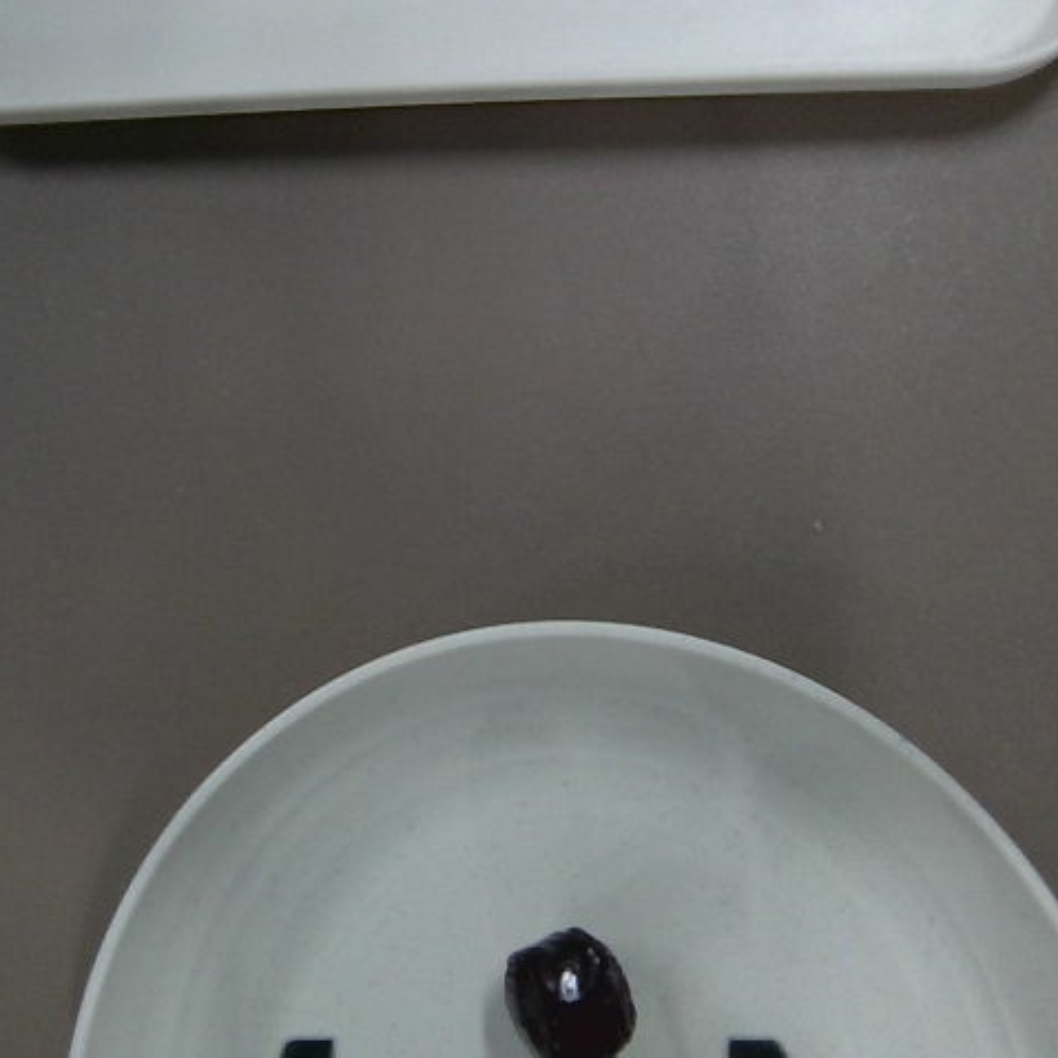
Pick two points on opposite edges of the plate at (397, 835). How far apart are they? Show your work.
Physical size ≈ 16.1 cm
Edge pixels: (158, 839), (1010, 839)
Apparent size = 1010 - 158 = 852 px
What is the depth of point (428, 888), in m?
0.219
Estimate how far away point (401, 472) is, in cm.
24.1
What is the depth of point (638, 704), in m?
0.211
